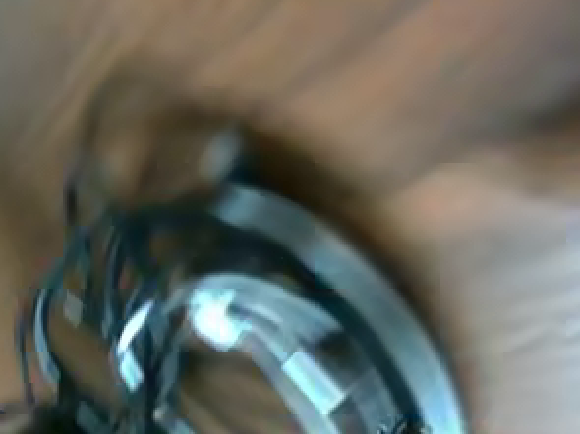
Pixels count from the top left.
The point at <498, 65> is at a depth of 10 centimetres.
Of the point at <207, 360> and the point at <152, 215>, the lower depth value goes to the point at <152, 215>.
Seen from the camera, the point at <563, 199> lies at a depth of 11 centimetres.
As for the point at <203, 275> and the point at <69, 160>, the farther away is the point at <69, 160>.
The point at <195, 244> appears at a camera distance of 16 centimetres.
